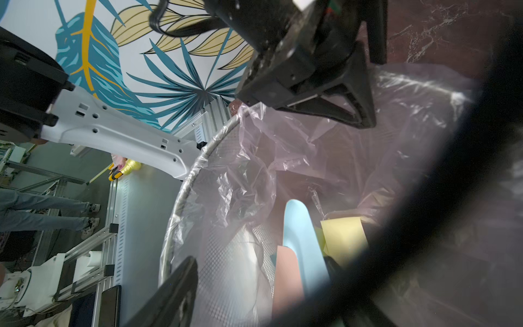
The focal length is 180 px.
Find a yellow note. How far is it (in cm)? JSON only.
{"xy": [345, 237], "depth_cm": 25.0}
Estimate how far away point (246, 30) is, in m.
0.10
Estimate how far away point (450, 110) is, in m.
0.10
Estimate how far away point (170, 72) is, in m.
0.54
